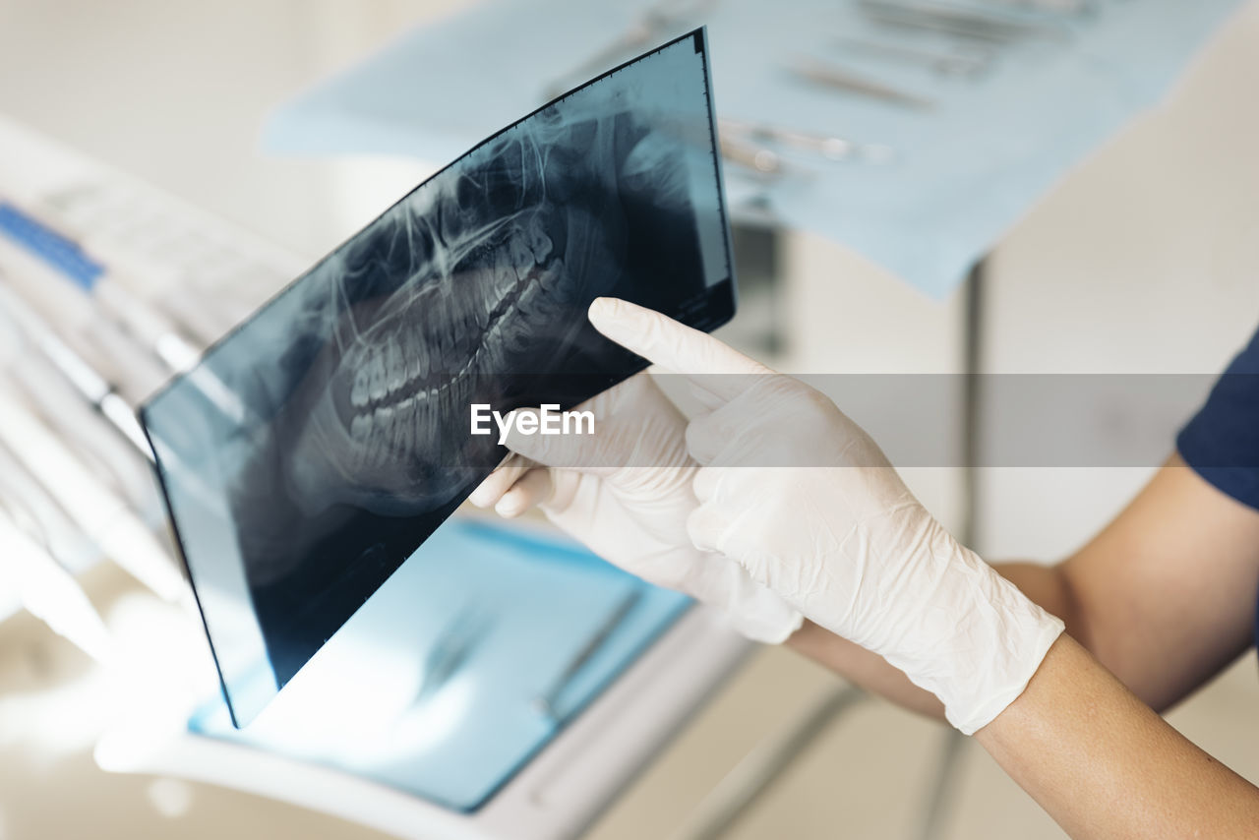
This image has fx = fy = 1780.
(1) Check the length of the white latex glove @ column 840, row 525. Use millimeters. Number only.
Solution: 239
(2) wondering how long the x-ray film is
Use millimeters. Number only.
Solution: 273
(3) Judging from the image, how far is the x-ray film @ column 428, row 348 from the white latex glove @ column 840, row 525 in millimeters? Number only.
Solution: 187
